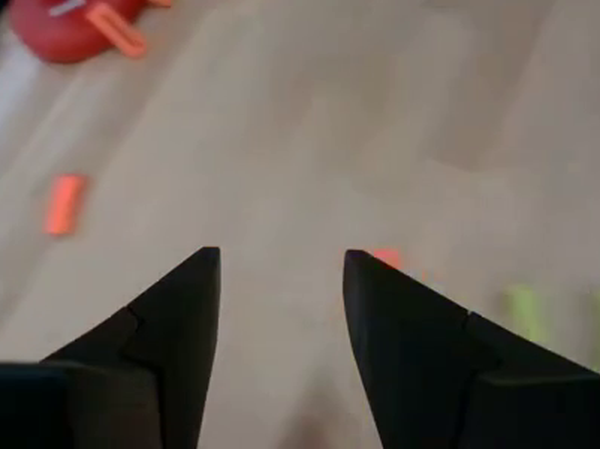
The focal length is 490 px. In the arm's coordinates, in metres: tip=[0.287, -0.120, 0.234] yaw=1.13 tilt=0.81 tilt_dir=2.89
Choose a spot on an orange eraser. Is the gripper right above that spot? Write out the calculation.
Orange eraser: pixel (69, 184)
Where the gripper would land: (323, 364)
Error right in the image ≈ -0.206 m
Error up in the image ≈ 0.151 m
Image right, in the arm's axes = (cos(yaw), sin(yaw)) = (cos(1.13), sin(1.13)) = (0.427, 0.904)
Image up, in the arm's axes = (-sin(yaw), cos(yaw)) = (-0.904, 0.427)
Move = error right * image right + error up * image up = -0.206 * (0.427, 0.904) + 0.151 * (-0.904, 0.427) = (-0.224, -0.122) m
New position = tip + move = (0.287, -0.120) + (-0.224, -0.122) = (0.063, -0.242) m
Length of the move = sqrt((-0.224)^2 + (-0.122)^2) = 0.255 m
Lined up (within 0.02 m)? 0.255 >= 0.02, so no
